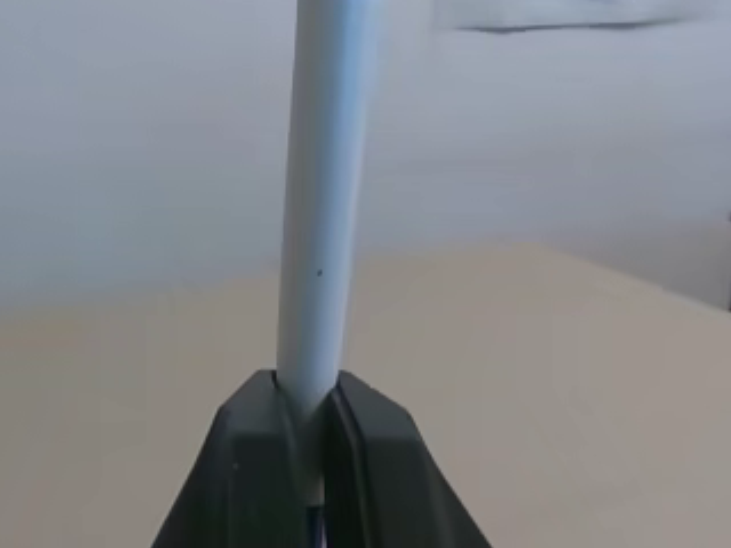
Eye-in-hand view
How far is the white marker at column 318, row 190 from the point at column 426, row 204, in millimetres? 1078
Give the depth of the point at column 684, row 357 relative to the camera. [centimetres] 78.2
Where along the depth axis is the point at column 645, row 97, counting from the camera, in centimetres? 129.6
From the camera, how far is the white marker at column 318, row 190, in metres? 0.119
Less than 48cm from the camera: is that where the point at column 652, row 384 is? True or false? False
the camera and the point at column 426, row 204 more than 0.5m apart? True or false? True
